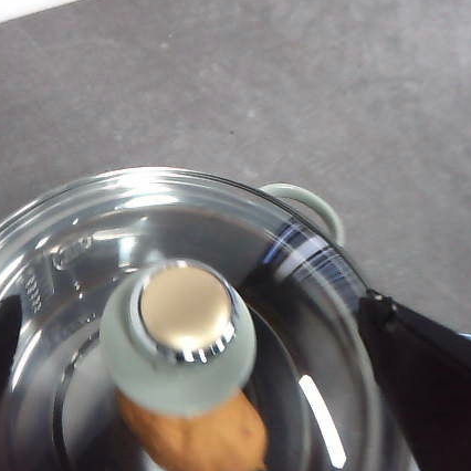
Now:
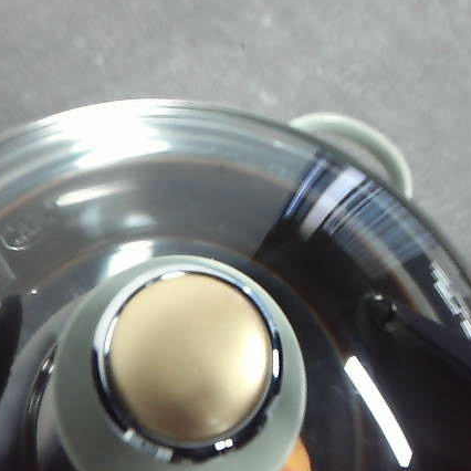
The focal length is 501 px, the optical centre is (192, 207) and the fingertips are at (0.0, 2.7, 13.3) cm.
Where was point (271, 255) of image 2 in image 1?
[250, 292]
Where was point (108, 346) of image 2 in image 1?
[141, 299]
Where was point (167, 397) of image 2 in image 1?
[173, 327]
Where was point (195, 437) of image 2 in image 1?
[186, 346]
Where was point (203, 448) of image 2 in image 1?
[193, 357]
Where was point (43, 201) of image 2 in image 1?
[84, 234]
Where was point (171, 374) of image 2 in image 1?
[176, 316]
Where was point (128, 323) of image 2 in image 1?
[152, 288]
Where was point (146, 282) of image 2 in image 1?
[162, 268]
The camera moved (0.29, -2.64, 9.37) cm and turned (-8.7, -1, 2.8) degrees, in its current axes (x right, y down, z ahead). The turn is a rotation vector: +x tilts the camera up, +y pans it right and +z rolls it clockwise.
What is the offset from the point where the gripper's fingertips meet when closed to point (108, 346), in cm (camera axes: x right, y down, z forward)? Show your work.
Match in image 1: (141, 299)
Lens distortion: small
Corrected for the turn = (141, 299) rotated by (8.7, 1, -2.8) degrees = (153, 224)
Parallax in y = 224 - 346 = -122 px
Pixels from centre = 224 - 207 = 17 px
Depth = (focal length * move down - pixels from centre * move ahead) / parallax = (501 * (-2.64) - 17 * 9.37) / (-122) = (-1322.64 - 159.29) / (-122) = -1481.93 / (-122) = 12.1 cm
Right of the camera = (x - centre x) * depth / focal length = (108 - 192) * 12.1 / 501 = -2.0 cm
Down from the camera = (y - centre y) * depth / focal length = (346 - 207) * 12.1 / 501 = 3.4 cm
From the fingertips = (right, down, depth) - fingertips = (-2.0, 3.4, 12.1) - (0.0, 2.7, 13.3) = (-2.0, 0.7, -1.2) cm
Is that point where the fingertips would close? maybe
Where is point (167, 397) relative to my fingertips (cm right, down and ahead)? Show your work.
Match in image 1: (173, 327)
Lens distortion: small
Corrected for the turn = (173, 327) rotated by (8.7, 1, -2.8) degrees = (186, 249)
Parallax in y = 249 - 397 = -148 px
Pixels from centre = 249 - 207 = 42 px
Depth = (focal length * move down - pixels from centre * move ahead) / parallax = (501 * (-2.64) - 42 * 9.37) / (-148) = (-1322.64 - 393.54) / (-148) = -1716.18 / (-148) = 11.6 cm
Right of the camera = (x - centre x) * depth / focal length = (167 - 192) * 11.6 / 501 = -0.6 cm
Down from the camera = (y - centre y) * depth / focal length = (397 - 207) * 11.6 / 501 = 4.4 cm
From the fingertips = (right, down, depth) - fingertips = (-0.6, 4.4, 11.6) - (0.0, 2.7, 13.3) = (-0.6, 1.7, -1.7) cm
Is that point where the fingertips would close? maybe
